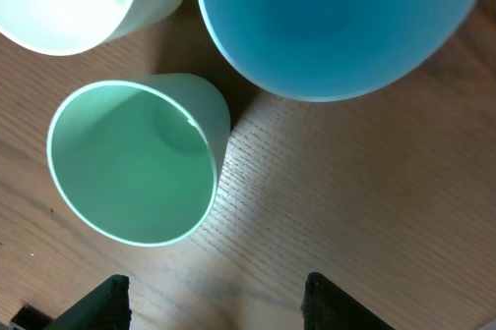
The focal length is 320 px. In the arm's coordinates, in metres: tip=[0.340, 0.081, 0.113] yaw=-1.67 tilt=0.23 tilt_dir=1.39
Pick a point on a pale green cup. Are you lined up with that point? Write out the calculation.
Pale green cup: at (138, 138)
Spot straight below the gripper: (252, 149)
Gap right in the image ~ -0.068 m
Gap up in the image ~ 0.009 m
Image right, in the arm's axes = (cos(yaw), sin(yaw)) = (cos(-1.67), sin(-1.67)) = (-0.099, -0.995)
Image up, in the arm's axes = (-sin(yaw), cos(yaw)) = (0.995, -0.099)
Move = gap right * image right + gap up * image up = -0.068 * (-0.099, -0.995) + 0.009 * (0.995, -0.099) = (0.016, 0.067) m
Goal = tip + move = (0.340, 0.081) + (0.016, 0.067) = (0.356, 0.148) m
Length of the move = sqrt(0.016**2 + 0.067**2) = 0.069 m
Lined up (within 0.02 m)? 0.069 >= 0.02, so no
